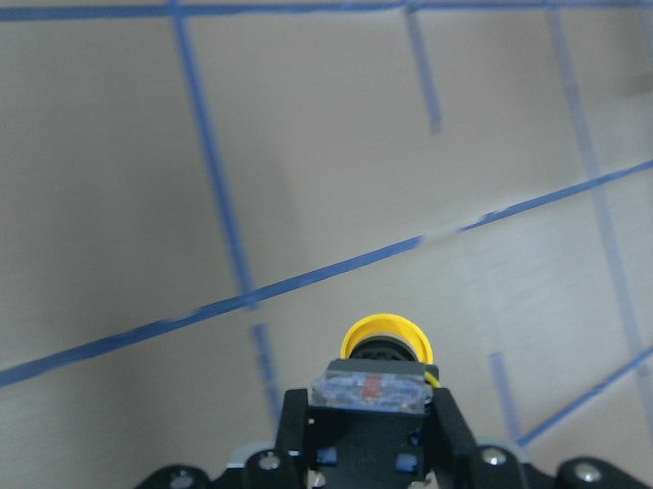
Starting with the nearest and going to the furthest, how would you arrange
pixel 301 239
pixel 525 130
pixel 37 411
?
pixel 37 411
pixel 301 239
pixel 525 130

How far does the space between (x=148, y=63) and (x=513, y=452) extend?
1.214 ft

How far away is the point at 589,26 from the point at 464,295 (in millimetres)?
458

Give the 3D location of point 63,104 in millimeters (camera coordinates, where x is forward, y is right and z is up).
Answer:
(338, -190, 102)

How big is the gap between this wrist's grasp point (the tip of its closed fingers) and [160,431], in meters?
0.237

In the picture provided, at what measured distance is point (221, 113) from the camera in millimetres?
393

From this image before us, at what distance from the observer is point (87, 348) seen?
32.5cm

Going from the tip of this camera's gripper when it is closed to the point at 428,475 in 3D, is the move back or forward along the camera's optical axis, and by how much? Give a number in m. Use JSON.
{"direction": "back", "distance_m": 0.021}

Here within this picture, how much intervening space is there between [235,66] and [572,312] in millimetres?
475

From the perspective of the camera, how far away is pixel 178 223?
1.197 ft

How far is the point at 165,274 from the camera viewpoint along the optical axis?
1.168 ft

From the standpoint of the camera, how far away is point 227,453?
0.360 m

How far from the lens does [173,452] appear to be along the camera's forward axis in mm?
342

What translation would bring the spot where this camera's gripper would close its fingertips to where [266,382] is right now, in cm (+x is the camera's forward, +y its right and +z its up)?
(22.2, -6.3, -5.3)

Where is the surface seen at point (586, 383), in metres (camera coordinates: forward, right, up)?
(0.571, 0.311, -0.166)

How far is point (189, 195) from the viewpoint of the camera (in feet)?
1.220

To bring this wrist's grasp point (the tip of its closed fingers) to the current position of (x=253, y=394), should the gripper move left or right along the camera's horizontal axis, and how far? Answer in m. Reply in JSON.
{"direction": "left", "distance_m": 0.073}

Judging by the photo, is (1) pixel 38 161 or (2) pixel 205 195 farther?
(2) pixel 205 195

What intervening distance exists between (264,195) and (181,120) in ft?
0.290

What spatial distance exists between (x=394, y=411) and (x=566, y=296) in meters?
0.513

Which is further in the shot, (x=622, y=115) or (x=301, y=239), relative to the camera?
(x=622, y=115)

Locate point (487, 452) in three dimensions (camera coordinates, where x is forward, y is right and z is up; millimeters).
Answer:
(112, 37, -49)

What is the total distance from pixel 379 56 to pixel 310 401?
16.49 inches

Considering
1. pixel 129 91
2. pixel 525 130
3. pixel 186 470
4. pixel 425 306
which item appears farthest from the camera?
pixel 525 130

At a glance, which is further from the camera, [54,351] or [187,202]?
[187,202]

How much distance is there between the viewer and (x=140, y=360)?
340 millimetres

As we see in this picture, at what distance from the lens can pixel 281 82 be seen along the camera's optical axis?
1.389ft
